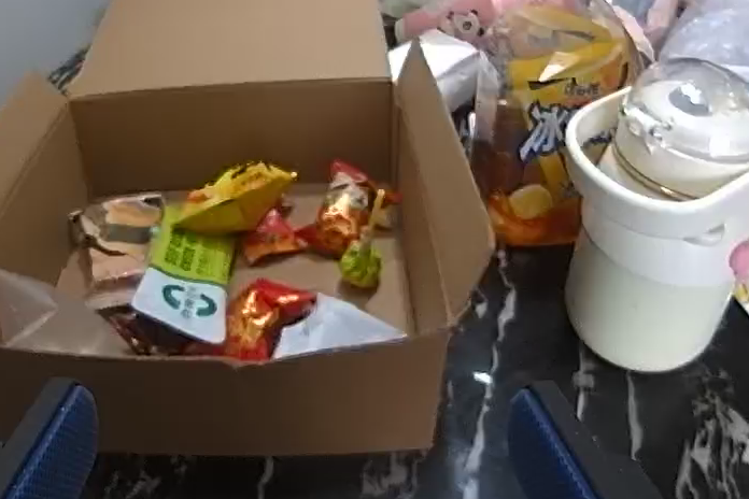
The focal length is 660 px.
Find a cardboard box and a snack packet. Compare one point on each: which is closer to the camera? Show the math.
Cardboard box: pixel (229, 50), depth ≈ 47.6 cm
Snack packet: pixel (236, 200), depth ≈ 40.8 cm
Depths: 40.8 < 47.6
Answer: snack packet
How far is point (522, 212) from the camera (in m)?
0.41
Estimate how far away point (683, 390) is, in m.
0.32
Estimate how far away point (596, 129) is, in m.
0.32
